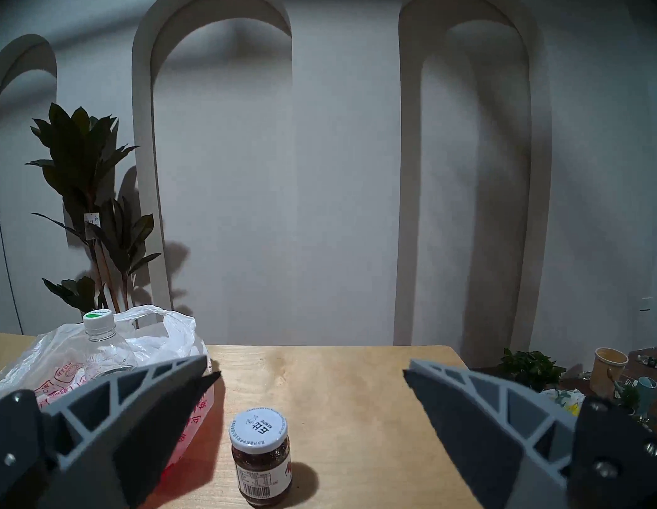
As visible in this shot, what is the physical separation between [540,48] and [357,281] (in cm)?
157.8

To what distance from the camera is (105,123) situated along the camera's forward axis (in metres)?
1.15

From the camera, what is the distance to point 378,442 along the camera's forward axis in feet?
1.19

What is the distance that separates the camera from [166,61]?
1509mm

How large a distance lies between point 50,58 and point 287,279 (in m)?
2.05

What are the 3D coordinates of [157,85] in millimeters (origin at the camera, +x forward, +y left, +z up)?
(1531, 925, 941)

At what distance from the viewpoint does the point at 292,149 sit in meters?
1.60

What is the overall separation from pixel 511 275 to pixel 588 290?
0.44m

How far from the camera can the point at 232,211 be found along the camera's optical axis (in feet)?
5.44

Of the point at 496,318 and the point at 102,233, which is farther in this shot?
the point at 496,318

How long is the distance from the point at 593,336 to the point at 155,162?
2.73 m

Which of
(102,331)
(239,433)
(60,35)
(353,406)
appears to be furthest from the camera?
(60,35)

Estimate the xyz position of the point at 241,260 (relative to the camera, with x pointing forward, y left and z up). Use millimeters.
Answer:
(1705, 491, -30)

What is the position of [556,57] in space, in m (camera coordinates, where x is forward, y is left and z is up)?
(1.372, -1.186, 1.033)

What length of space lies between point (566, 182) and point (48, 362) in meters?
2.07

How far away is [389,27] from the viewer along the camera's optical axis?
4.420 feet

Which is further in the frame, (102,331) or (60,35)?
(60,35)

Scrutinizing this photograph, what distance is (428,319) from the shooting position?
1.79 meters

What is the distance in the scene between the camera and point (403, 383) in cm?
48.5

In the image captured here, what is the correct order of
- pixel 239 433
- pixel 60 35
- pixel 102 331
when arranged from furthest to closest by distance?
pixel 60 35, pixel 102 331, pixel 239 433

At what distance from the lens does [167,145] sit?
1.59 metres

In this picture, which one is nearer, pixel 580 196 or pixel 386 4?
pixel 386 4

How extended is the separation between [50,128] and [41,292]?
1.28 m
